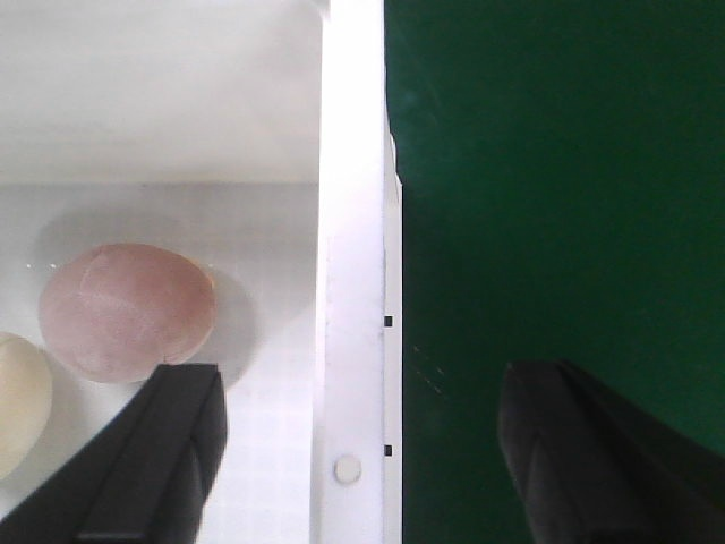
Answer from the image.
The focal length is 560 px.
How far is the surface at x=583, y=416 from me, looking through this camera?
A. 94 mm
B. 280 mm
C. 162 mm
A.
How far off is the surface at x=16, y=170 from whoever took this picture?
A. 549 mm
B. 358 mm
B.
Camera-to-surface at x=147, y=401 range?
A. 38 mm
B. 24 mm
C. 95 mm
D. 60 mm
C.
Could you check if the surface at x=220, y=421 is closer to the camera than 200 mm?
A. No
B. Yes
B.
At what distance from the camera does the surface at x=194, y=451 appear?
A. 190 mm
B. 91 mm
B.
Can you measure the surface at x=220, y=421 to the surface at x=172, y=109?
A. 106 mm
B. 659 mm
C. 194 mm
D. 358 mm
C.
